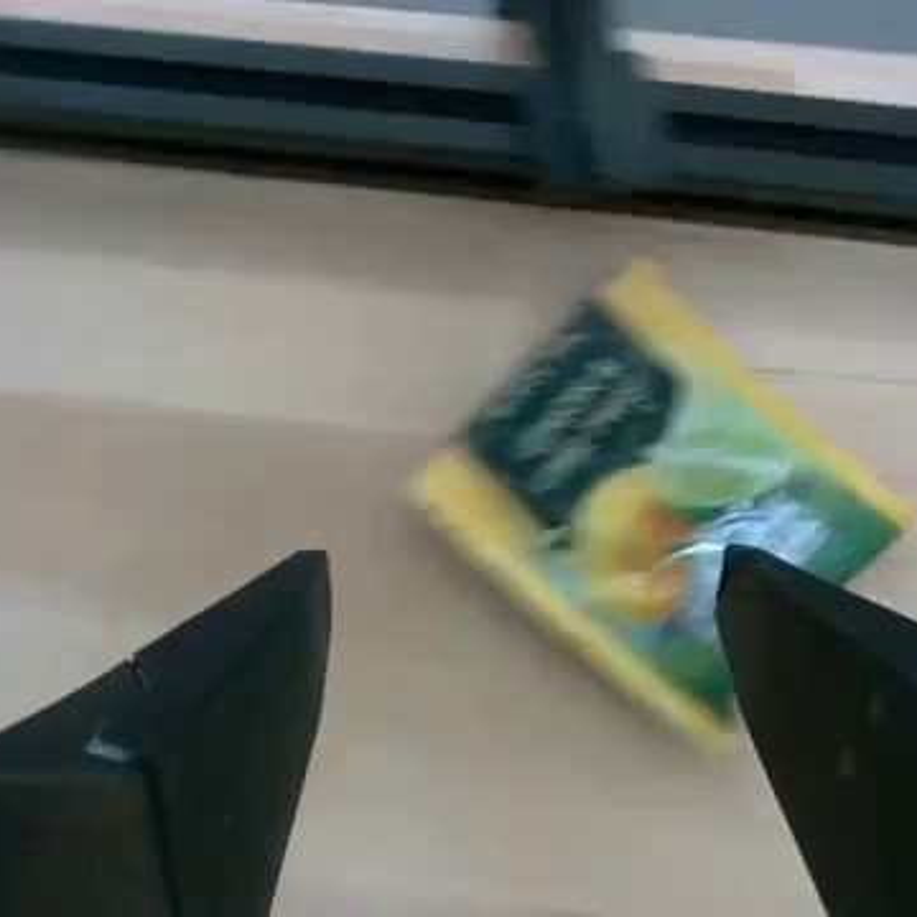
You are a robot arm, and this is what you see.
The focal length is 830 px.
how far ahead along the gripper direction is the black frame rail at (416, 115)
3.2 in

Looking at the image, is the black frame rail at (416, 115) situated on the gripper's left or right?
left

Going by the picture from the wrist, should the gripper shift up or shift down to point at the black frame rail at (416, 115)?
up

